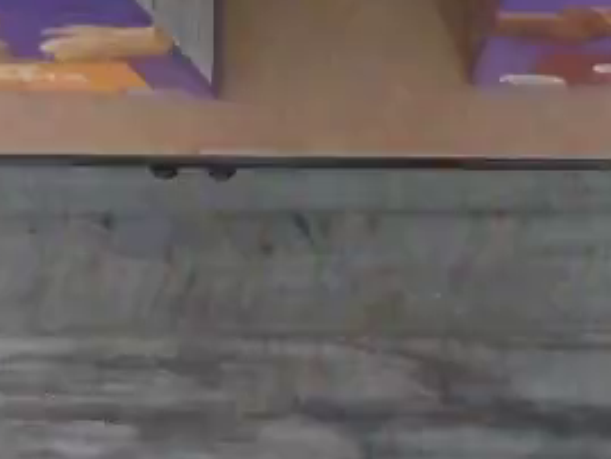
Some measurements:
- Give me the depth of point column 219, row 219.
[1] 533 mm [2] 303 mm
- 1
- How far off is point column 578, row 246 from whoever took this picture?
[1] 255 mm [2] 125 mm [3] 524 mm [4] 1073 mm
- 3
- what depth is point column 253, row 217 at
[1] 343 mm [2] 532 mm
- 2
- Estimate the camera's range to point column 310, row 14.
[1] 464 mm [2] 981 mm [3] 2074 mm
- 1
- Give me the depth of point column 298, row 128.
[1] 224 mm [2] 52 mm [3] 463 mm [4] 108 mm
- 3
